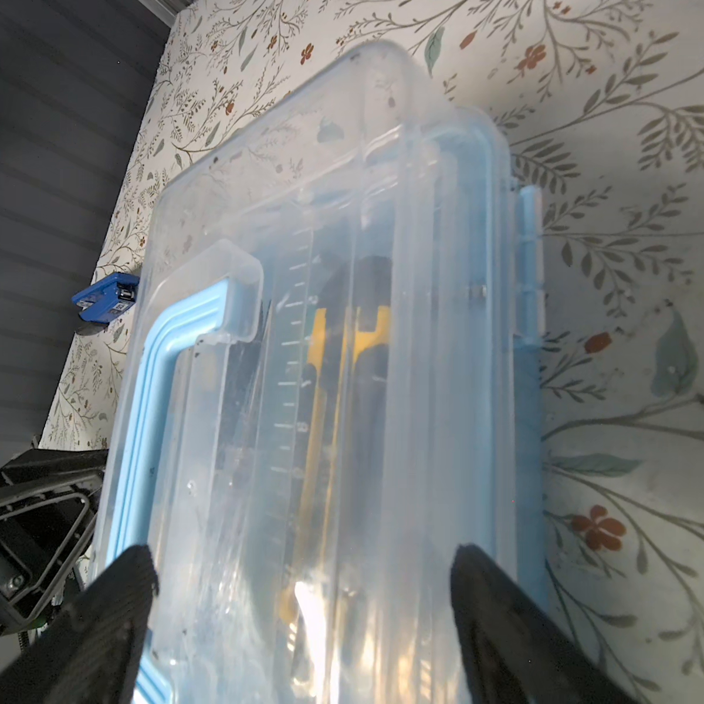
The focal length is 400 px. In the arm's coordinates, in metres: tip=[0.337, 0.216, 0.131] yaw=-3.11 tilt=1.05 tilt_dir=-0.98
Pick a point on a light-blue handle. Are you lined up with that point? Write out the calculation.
Light-blue handle: pixel (195, 316)
Where the gripper would land if lowered vertically: (479, 535)
Error right in the picture ~ -0.060 m
Error up in the picture ~ 0.082 m
Picture right, in the arm's axes = (cos(yaw), sin(yaw)) = (cos(-3.11), sin(-3.11)) = (-1.000, -0.032)
Picture up, in the arm's axes = (-sin(yaw), cos(yaw)) = (0.032, -1.000)
Move = error right * picture right + error up * picture up = -0.060 * (-1.000, -0.032) + 0.082 * (0.032, -1.000) = (0.063, -0.080) m
New position = tip + move = (0.337, 0.216) + (0.063, -0.080) = (0.400, 0.136) m
Length of the move = sqrt(0.063**2 + (-0.080)**2) = 0.102 m
Lined up (within 0.02 m)? 0.102 >= 0.02, so no
